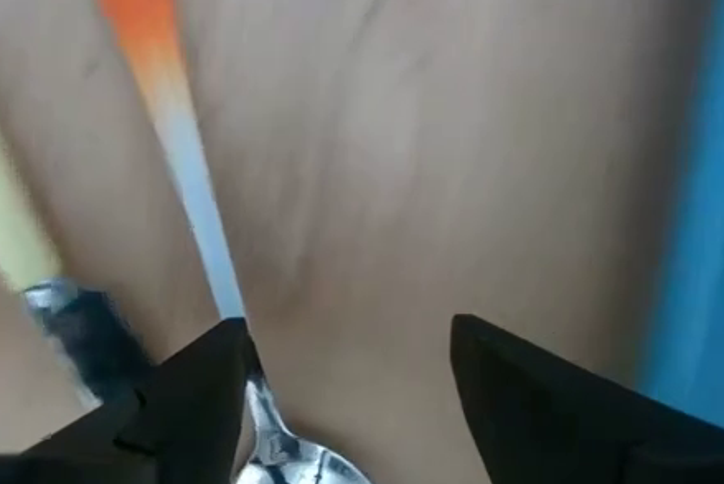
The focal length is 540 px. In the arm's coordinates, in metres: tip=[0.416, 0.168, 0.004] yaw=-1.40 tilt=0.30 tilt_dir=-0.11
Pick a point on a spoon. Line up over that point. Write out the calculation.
Spoon: at (292, 483)
Where the gripper would land: (340, 331)
Gap right in the picture ~ -0.011 m
Gap up in the picture ~ -0.032 m
Picture right, in the arm's axes = (cos(yaw), sin(yaw)) = (cos(-1.40), sin(-1.40)) = (0.170, -0.985)
Picture up, in the arm's axes = (-sin(yaw), cos(yaw)) = (0.985, 0.170)
Move = gap right * picture right + gap up * picture up = -0.011 * (0.170, -0.985) + (-0.032) * (0.985, 0.170) = (-0.033, 0.005) m
Goal = tip + move = (0.416, 0.168) + (-0.033, 0.005) = (0.383, 0.173) m
Distance to move = sqrt((-0.033)**2 + 0.005**2) = 0.033 m
Lined up before moving (within 0.02 m)? 0.033 >= 0.02, so no
